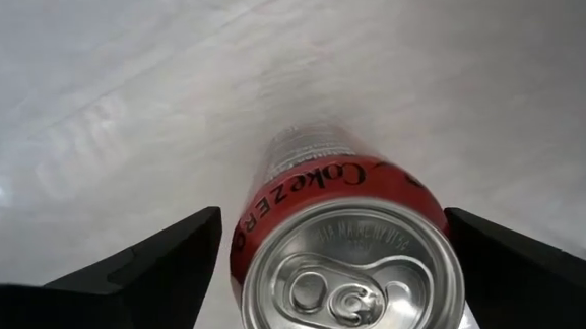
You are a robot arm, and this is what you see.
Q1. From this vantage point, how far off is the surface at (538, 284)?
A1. 0.063 meters.

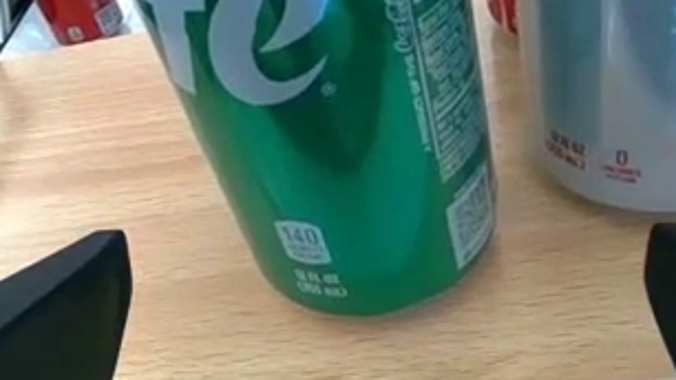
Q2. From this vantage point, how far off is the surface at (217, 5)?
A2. 0.118 meters.

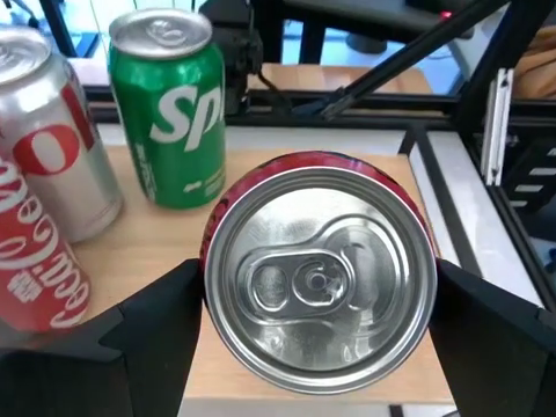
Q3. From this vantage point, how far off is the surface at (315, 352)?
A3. 0.090 meters.

